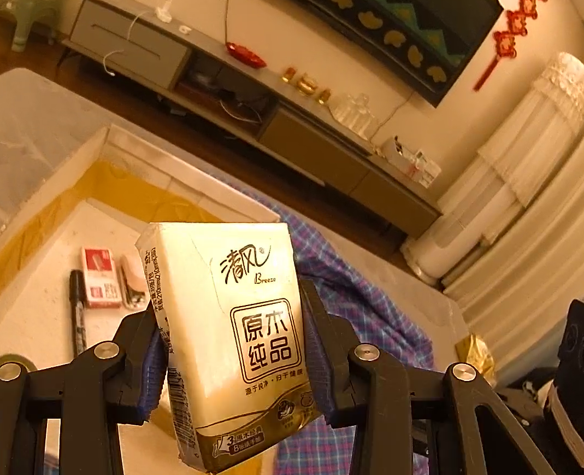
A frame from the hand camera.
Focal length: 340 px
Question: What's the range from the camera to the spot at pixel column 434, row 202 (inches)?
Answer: 77.7 inches.

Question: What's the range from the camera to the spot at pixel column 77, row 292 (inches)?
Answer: 10.8 inches.

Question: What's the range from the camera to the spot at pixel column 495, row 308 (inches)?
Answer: 70.8 inches.

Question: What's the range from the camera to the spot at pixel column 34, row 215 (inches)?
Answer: 8.3 inches.

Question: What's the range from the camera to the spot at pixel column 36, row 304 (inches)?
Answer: 9.8 inches.

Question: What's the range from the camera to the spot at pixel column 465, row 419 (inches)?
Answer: 2.3 inches.

